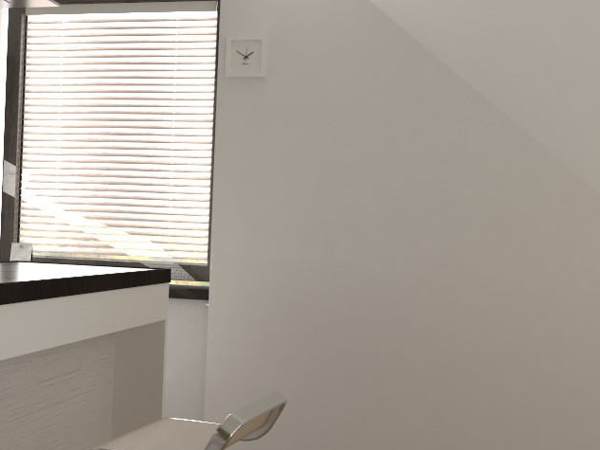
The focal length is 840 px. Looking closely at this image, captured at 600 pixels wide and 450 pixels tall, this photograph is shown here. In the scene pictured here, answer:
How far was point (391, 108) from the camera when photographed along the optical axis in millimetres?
3578

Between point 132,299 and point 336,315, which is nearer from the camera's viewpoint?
point 132,299

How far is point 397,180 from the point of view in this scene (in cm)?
357

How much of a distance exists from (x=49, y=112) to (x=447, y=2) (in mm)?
2047

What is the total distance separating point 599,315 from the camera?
3.38 meters

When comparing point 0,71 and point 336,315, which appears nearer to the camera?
point 336,315

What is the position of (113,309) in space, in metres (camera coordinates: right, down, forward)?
(-0.61, 0.28, 2.75)

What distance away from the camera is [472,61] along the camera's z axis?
11.5 feet

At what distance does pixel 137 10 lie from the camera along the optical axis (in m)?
4.14

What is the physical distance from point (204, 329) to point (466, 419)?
1238 millimetres

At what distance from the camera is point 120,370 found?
325cm

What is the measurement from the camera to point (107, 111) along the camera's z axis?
13.8 feet

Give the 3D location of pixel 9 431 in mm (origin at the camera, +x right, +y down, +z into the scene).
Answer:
(-885, 628, 2533)

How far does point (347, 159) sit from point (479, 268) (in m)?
0.72

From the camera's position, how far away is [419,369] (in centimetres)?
353

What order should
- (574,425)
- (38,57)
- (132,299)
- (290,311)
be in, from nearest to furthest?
1. (132,299)
2. (574,425)
3. (290,311)
4. (38,57)

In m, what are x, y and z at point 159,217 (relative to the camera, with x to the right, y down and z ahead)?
(-0.69, -0.04, 4.13)

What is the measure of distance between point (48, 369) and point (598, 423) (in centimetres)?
215

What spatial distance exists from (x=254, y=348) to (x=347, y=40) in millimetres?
1396

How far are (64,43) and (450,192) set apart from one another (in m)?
2.10

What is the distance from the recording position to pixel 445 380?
3508mm

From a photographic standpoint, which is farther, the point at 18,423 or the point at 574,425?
the point at 574,425

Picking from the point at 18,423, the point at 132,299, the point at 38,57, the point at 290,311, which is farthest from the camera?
the point at 38,57
